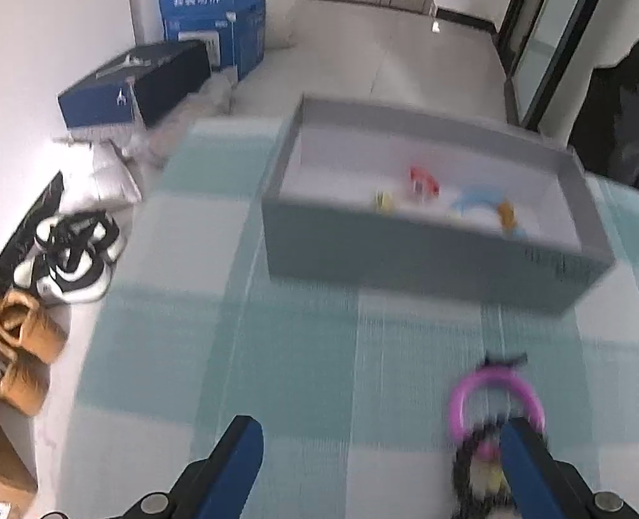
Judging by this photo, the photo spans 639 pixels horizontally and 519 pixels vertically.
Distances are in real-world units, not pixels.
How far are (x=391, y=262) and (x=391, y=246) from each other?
1.3 centimetres

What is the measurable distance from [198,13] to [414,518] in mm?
1355

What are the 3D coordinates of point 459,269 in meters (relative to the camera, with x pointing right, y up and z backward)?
(0.070, -0.004, -0.189)

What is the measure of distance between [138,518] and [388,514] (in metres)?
0.123

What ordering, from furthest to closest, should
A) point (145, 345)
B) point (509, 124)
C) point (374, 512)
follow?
point (509, 124)
point (145, 345)
point (374, 512)

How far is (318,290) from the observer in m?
0.215

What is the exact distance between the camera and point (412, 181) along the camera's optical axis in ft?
0.845

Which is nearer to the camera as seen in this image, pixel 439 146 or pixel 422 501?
pixel 422 501

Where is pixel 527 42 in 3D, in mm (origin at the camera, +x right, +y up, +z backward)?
(713, 851, -1147)

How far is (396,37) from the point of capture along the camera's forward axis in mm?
1626

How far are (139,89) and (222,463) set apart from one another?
0.877m

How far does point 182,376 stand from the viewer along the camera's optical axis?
0.181 meters

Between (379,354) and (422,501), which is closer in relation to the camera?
(422,501)

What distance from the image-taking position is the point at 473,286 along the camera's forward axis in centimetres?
19.9

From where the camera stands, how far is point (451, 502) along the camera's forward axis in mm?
147

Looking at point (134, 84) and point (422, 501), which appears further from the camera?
point (134, 84)

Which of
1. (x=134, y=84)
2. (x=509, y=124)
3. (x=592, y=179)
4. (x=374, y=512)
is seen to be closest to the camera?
(x=374, y=512)

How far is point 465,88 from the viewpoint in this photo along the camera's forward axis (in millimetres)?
1334

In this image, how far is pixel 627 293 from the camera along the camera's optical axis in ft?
0.737

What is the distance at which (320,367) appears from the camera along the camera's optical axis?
7.40 inches

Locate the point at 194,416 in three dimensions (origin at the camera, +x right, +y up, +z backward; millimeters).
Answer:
(-62, -71, -169)

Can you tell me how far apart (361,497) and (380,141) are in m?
0.207

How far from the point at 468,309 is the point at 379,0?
2402 mm
